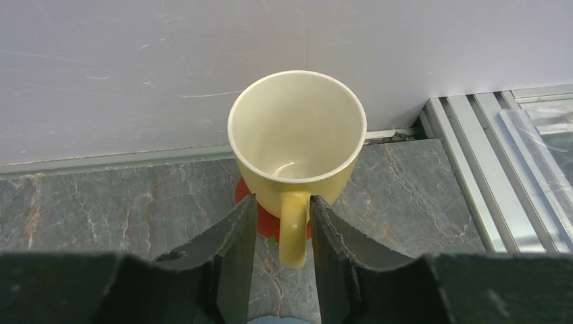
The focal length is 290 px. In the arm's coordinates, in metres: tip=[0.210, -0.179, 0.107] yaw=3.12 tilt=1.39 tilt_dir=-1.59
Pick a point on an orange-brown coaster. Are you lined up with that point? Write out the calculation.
Orange-brown coaster: at (267, 222)
Going straight down, the gripper lands at: (282, 201)
Error right in the picture ≈ -0.017 m
Error up in the picture ≈ 0.016 m (measured parallel to the ground, though from here the point appears below the landing spot)
Picture right, in the arm's axes = (cos(yaw), sin(yaw)) = (cos(3.12), sin(3.12)) = (-1.000, 0.022)
Picture up, in the arm's axes = (-sin(yaw), cos(yaw)) = (-0.022, -1.000)
Move = error right * picture right + error up * picture up = -0.017 * (-1.000, 0.022) + 0.016 * (-0.022, -1.000) = (0.017, -0.016) m
New position = tip + move = (0.210, -0.179) + (0.017, -0.016) = (0.227, -0.195) m
Length of the move = sqrt(0.017^2 + (-0.016)^2) = 0.023 m
Lined up (within 0.02 m)? 0.023 >= 0.02, so no
